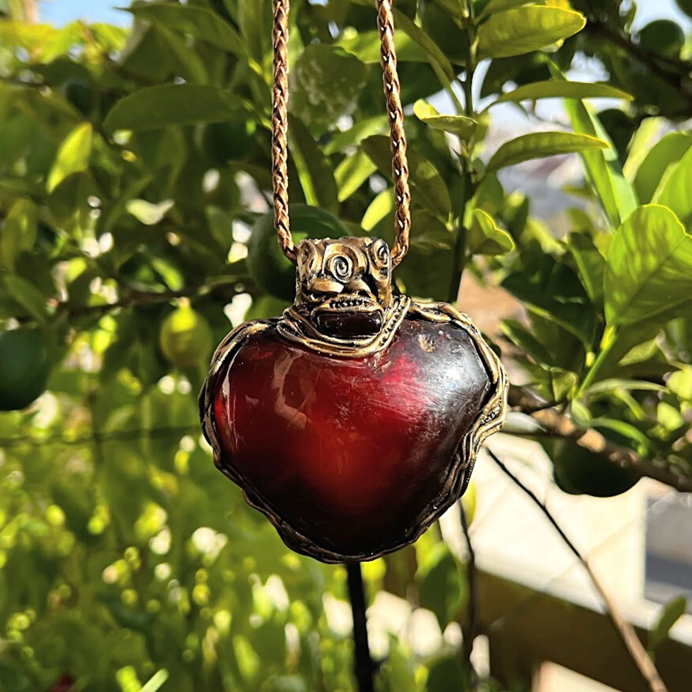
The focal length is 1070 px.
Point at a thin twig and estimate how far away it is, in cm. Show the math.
Location: (471, 596)
Opposite edges: (460, 502), (471, 674)
Size in pixels = sqrt((471 - 460)^2 + (674 - 502)^2) = 172 px
Actual size ≈ 5.1 cm
Distance = focal length * actual size / size in pixels = 1070 * 5.1 / 172 = 31.7 cm
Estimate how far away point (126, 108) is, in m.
0.231
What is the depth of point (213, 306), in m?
0.289
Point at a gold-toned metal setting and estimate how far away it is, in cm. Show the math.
Location: (335, 332)
Opposite edges: (321, 240), (409, 542)
Size in pixels = sqrt((409 - 321)^2 + (542 - 240)^2) = 315 px
Actual size ≈ 5.7 cm
Distance = focal length * actual size / size in pixels = 1070 * 5.7 / 315 = 19.4 cm
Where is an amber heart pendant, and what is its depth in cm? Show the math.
Location: (352, 407)
Opposite edges: (321, 559), (382, 240)
Size in pixels = sqrt((382 - 321)^2 + (559 - 240)^2) = 325 px
Actual size ≈ 5.9 cm
Distance = focal length * actual size / size in pixels = 1070 * 5.9 / 325 = 19.4 cm
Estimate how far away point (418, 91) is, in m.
0.260
